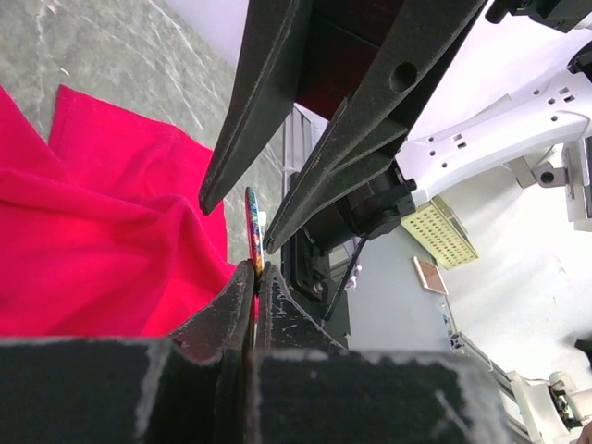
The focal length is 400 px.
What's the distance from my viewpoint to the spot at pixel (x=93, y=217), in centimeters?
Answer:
23.9cm.
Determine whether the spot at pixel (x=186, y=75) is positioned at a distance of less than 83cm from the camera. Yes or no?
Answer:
Yes.
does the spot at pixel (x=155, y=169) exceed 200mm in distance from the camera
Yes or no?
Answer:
Yes.
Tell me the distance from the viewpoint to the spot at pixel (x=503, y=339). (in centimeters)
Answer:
194.5cm.
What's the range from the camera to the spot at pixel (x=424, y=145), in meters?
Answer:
0.444m.
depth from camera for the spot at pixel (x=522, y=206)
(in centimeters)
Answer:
120.8cm.
